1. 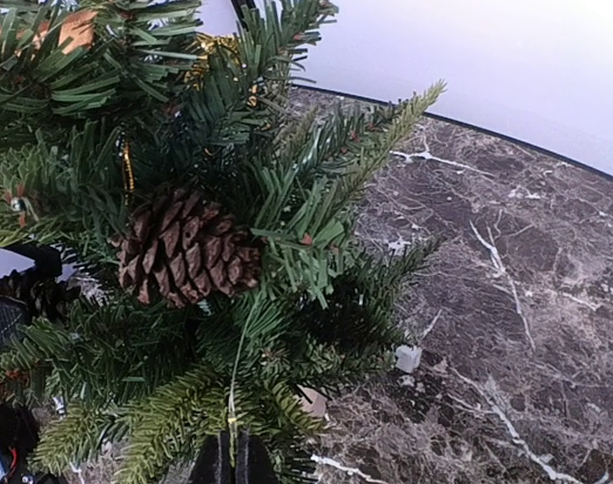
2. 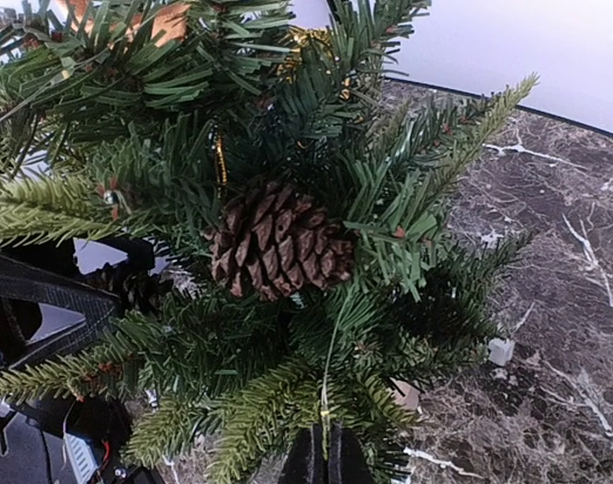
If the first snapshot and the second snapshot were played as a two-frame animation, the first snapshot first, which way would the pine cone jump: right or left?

right

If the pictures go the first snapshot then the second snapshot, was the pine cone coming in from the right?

no

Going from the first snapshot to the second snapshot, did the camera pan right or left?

left

